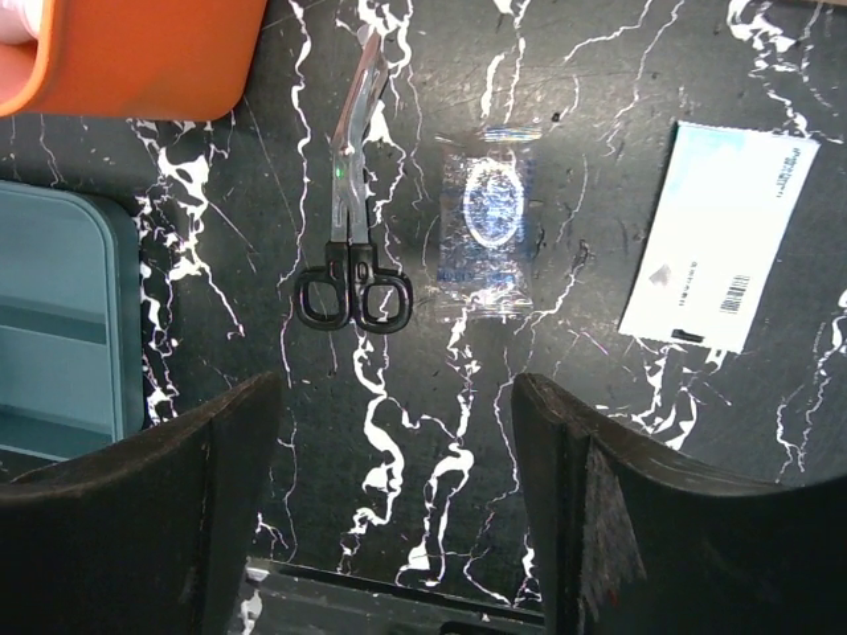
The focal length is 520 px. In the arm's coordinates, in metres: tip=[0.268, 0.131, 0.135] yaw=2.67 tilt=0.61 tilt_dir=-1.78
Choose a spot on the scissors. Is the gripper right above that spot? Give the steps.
Scissors: at (351, 270)
Spot straight below the gripper: (441, 292)
Gap right in the picture ≈ -0.047 m
Gap up in the picture ≈ 0.007 m
Picture right, in the arm's axes = (cos(yaw), sin(yaw)) = (cos(2.67), sin(2.67)) = (-0.891, 0.454)
Picture up, in the arm's axes = (-sin(yaw), cos(yaw)) = (-0.454, -0.891)
Move = gap right × picture right + gap up × picture up = -0.047 × (-0.891, 0.454) + 0.007 × (-0.454, -0.891) = (0.039, -0.028) m
Target = tip + move = (0.268, 0.131) + (0.039, -0.028) = (0.307, 0.103) m
Distance to move = √(0.039² + (-0.028)²) = 0.048 m
Lined up (within 0.02 m)? 0.048 ≥ 0.02, so no
